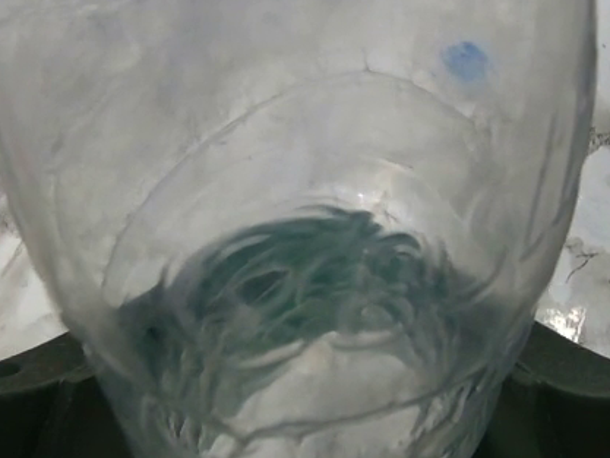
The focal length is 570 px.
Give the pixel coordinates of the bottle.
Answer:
(285, 128)

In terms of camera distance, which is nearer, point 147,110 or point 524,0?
point 147,110

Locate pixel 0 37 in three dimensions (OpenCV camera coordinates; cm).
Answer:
(-17.5, -11.1, 33.4)

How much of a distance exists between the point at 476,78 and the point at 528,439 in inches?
10.56

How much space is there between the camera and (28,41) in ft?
1.080

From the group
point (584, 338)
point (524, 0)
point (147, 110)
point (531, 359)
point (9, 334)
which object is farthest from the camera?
point (524, 0)

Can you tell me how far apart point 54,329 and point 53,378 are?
7.85 inches

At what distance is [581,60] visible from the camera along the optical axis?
0.300 m

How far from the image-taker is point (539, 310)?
24.5 centimetres

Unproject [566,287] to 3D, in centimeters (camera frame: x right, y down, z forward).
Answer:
(11.6, 2.6, 24.7)

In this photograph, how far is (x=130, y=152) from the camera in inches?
11.48

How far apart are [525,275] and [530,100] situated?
0.100 m

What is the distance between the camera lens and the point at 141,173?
0.934 ft

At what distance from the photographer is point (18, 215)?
0.283 meters

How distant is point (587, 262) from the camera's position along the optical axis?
0.251 meters

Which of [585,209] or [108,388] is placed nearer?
[108,388]

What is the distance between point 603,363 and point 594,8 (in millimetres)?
310

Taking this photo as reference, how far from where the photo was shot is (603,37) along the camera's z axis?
0.308m
